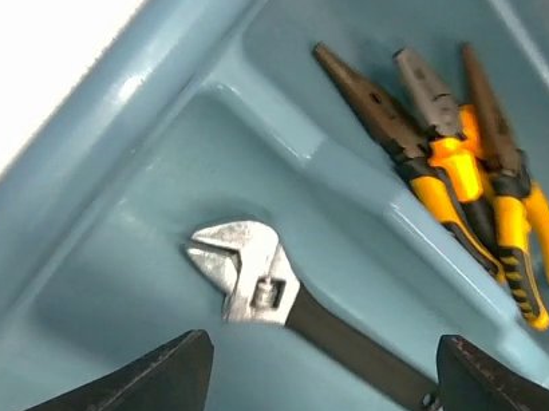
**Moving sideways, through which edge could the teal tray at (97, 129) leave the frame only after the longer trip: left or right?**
right

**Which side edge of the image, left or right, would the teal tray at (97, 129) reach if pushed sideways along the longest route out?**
right

